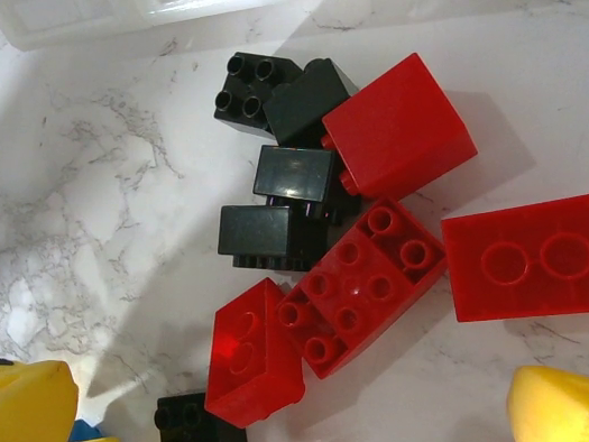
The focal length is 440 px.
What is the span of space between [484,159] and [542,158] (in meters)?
0.018

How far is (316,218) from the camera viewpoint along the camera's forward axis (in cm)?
15.9

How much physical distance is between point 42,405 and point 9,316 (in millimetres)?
248

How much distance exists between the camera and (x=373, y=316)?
149mm

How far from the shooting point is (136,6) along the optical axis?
209 millimetres

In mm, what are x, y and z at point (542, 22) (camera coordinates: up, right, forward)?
(70, 87, 154)

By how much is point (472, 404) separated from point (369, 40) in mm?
146

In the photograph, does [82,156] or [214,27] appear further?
[82,156]

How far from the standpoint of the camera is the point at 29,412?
0.079 m

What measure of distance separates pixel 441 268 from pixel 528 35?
0.292 ft

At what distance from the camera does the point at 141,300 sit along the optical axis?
0.230 meters

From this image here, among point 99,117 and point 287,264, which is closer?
point 287,264

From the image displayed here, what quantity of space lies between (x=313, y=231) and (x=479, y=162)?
0.065 metres

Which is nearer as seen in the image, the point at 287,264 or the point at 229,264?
the point at 287,264

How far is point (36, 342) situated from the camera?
269 mm

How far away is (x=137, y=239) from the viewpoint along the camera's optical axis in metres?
0.238

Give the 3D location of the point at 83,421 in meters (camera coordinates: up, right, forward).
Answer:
(-0.105, -0.111, 0.230)

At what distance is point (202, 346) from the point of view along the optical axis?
207mm

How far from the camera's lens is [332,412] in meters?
0.172

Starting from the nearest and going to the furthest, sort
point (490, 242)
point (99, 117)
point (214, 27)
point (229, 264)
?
point (490, 242)
point (229, 264)
point (214, 27)
point (99, 117)

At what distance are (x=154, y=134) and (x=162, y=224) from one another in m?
0.052

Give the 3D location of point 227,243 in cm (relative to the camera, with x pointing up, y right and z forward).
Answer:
(-0.9, -2.6, 16.8)

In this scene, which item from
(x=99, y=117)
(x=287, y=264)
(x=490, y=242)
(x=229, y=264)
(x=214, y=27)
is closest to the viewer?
(x=490, y=242)
